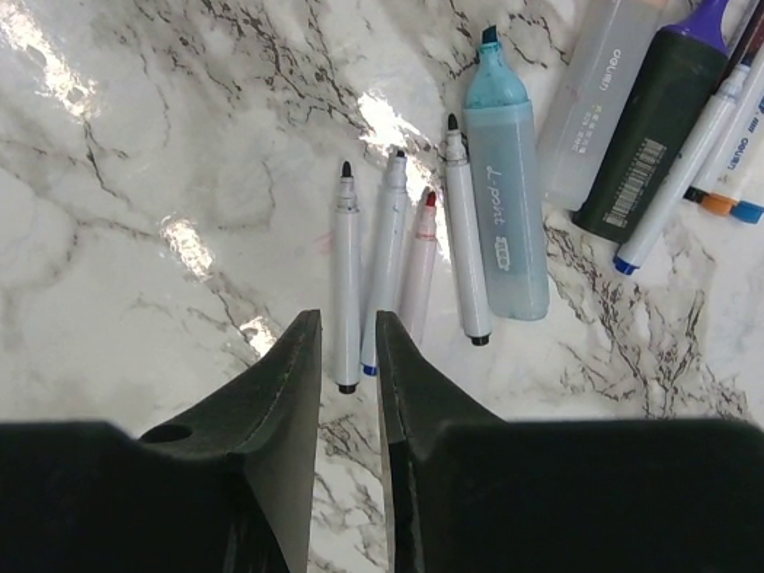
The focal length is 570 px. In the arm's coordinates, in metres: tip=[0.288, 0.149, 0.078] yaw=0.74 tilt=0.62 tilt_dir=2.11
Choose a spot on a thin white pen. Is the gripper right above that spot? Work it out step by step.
Thin white pen: pixel (347, 261)
Spot straight below the gripper: (329, 257)
Offset right in the picture ≈ 0.006 m
Offset up in the picture ≈ -0.002 m
Picture right, in the arm's axes = (cos(yaw), sin(yaw)) = (cos(0.74), sin(0.74)) = (0.738, 0.674)
Picture up, in the arm's axes = (-sin(yaw), cos(yaw)) = (-0.674, 0.738)
Move = offset right × picture right + offset up × picture up = 0.006 × (0.738, 0.674) + (-0.002) × (-0.674, 0.738) = (0.006, 0.003) m
Goal = tip + move = (0.288, 0.149) + (0.006, 0.003) = (0.294, 0.152) m
Length of the move = √(0.006² + 0.003²) = 0.007 m
Lined up (within 0.02 m)? 0.007 < 0.02, so yes
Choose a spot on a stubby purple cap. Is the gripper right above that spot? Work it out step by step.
Stubby purple cap: pixel (703, 26)
Spot straight below the gripper: (329, 257)
Offset right in the picture ≈ 0.127 m
Offset up in the picture ≈ 0.079 m
Picture right, in the arm's axes = (cos(yaw), sin(yaw)) = (cos(0.74), sin(0.74)) = (0.738, 0.674)
Picture up, in the arm's axes = (-sin(yaw), cos(yaw)) = (-0.674, 0.738)
Move = offset right × picture right + offset up × picture up = 0.127 × (0.738, 0.674) + 0.079 × (-0.674, 0.738) = (0.040, 0.144) m
Goal = tip + move = (0.288, 0.149) + (0.040, 0.144) = (0.328, 0.293) m
Length of the move = √(0.040² + 0.144²) = 0.149 m
Lined up (within 0.02 m)? 0.149 ≥ 0.02, so no
